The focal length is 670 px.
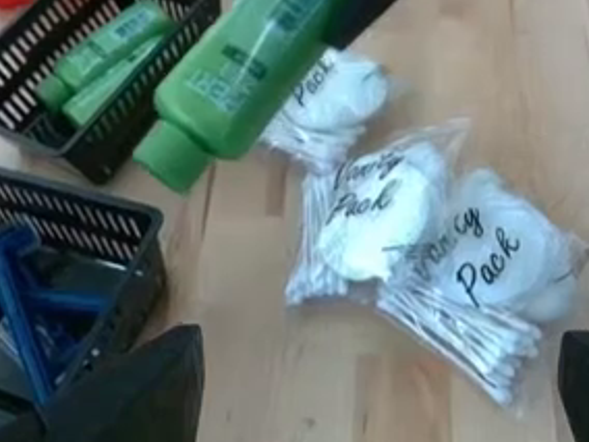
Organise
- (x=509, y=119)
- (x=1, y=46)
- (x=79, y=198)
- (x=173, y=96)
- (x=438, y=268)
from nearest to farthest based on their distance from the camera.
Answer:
1. (x=173, y=96)
2. (x=438, y=268)
3. (x=79, y=198)
4. (x=509, y=119)
5. (x=1, y=46)

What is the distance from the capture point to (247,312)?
0.339 meters

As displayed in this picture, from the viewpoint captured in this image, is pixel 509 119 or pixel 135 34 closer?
pixel 509 119

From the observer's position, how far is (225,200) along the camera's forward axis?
38.1cm

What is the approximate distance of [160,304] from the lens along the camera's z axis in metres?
0.353

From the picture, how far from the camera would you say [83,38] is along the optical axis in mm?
459

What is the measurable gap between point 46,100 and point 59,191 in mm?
112

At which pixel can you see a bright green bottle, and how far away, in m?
(243, 57), 0.218 m

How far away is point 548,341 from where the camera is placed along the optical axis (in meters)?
0.296

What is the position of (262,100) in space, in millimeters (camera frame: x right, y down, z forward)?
(-10, -39, 220)

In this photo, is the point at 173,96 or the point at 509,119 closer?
the point at 173,96

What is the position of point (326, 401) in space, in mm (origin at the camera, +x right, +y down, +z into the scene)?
(15, 83, 305)

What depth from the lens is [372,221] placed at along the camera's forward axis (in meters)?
0.310

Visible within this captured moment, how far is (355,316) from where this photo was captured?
324mm

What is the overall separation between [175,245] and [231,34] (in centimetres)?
17.4

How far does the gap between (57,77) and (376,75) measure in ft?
0.657

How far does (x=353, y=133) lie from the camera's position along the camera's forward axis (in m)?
0.367

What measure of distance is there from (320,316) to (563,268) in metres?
0.115
